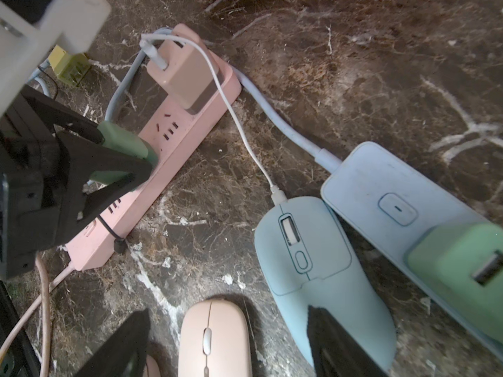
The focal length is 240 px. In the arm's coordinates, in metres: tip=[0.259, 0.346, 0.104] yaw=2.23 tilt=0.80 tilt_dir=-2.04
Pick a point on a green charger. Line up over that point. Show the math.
Green charger: pixel (483, 270)
Where the gripper would land: (269, 295)
Error right in the image: about 0.088 m
Error up in the image: about 0.020 m
Image right, in the arm's axes = (cos(yaw), sin(yaw)) = (cos(2.23), sin(2.23)) = (-0.612, 0.790)
Image up, in the arm's axes = (-sin(yaw), cos(yaw)) = (-0.790, -0.612)
Move = error right * image right + error up * image up = 0.088 * (-0.612, 0.790) + 0.020 * (-0.790, -0.612) = (-0.070, 0.057) m
Goal = tip + move = (0.259, 0.346) + (-0.070, 0.057) = (0.189, 0.403) m
Distance to move = sqrt((-0.070)^2 + 0.057^2) = 0.090 m
Already lined up (within 0.02 m)? 0.090 >= 0.02, so no
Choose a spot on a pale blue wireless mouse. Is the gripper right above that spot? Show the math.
Pale blue wireless mouse: pixel (313, 263)
Where the gripper would land: (269, 295)
Error right in the image: about 0.029 m
Error up in the image: about 0.019 m
Image right, in the arm's axes = (cos(yaw), sin(yaw)) = (cos(2.23), sin(2.23)) = (-0.612, 0.790)
Image up, in the arm's axes = (-sin(yaw), cos(yaw)) = (-0.790, -0.612)
Move = error right * image right + error up * image up = 0.029 * (-0.612, 0.790) + 0.019 * (-0.790, -0.612) = (-0.033, 0.011) m
Goal = tip + move = (0.259, 0.346) + (-0.033, 0.011) = (0.226, 0.357) m
Distance to move = sqrt((-0.033)^2 + 0.011^2) = 0.035 m
Lined up (within 0.02 m)? 0.035 >= 0.02, so no
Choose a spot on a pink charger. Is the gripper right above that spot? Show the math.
Pink charger: pixel (184, 74)
Where the gripper would land: (269, 295)
Error right in the image: about -0.044 m
Error up in the image: about 0.136 m
Image right, in the arm's axes = (cos(yaw), sin(yaw)) = (cos(2.23), sin(2.23)) = (-0.612, 0.790)
Image up, in the arm's axes = (-sin(yaw), cos(yaw)) = (-0.790, -0.612)
Move = error right * image right + error up * image up = -0.044 * (-0.612, 0.790) + 0.136 * (-0.790, -0.612) = (-0.081, -0.118) m
Goal = tip + move = (0.259, 0.346) + (-0.081, -0.118) = (0.178, 0.228) m
Distance to move = sqrt((-0.081)^2 + (-0.118)^2) = 0.143 m
Lined up (within 0.02 m)? 0.143 >= 0.02, so no
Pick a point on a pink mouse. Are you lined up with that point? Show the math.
Pink mouse: pixel (215, 347)
Where the gripper would land: (269, 295)
Error right in the image: about -0.042 m
Error up in the image: about -0.036 m
Image right, in the arm's axes = (cos(yaw), sin(yaw)) = (cos(2.23), sin(2.23)) = (-0.612, 0.790)
Image up, in the arm's axes = (-sin(yaw), cos(yaw)) = (-0.790, -0.612)
Move = error right * image right + error up * image up = -0.042 * (-0.612, 0.790) + (-0.036) * (-0.790, -0.612) = (0.054, -0.011) m
Goal = tip + move = (0.259, 0.346) + (0.054, -0.011) = (0.313, 0.335) m
Distance to move = sqrt(0.054^2 + (-0.011)^2) = 0.055 m
Lined up (within 0.02 m)? 0.055 >= 0.02, so no
